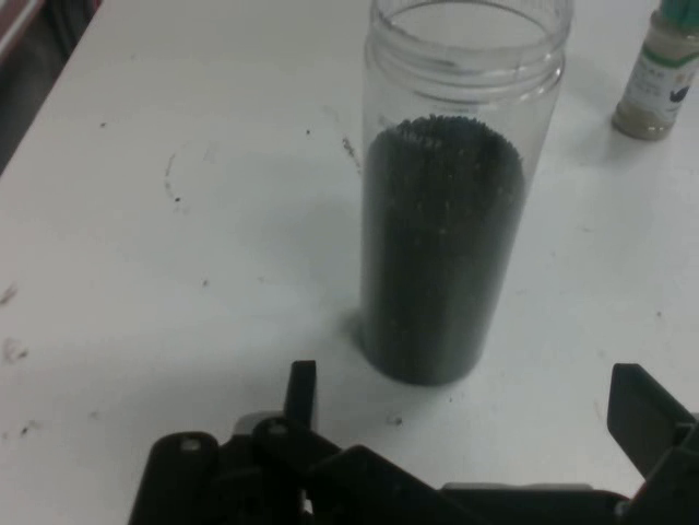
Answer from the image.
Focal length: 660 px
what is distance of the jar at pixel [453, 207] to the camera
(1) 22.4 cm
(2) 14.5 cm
1
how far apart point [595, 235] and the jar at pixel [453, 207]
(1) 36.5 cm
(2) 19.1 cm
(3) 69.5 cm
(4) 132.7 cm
2
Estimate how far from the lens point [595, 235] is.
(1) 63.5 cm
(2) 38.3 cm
2
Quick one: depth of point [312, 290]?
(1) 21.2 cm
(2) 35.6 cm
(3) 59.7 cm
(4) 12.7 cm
2
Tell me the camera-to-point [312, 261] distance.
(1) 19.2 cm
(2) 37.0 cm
2
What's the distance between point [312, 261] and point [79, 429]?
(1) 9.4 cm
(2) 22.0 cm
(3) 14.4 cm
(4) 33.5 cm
3
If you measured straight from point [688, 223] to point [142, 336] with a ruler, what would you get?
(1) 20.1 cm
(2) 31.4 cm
2
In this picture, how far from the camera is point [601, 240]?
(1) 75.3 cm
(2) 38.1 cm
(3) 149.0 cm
2
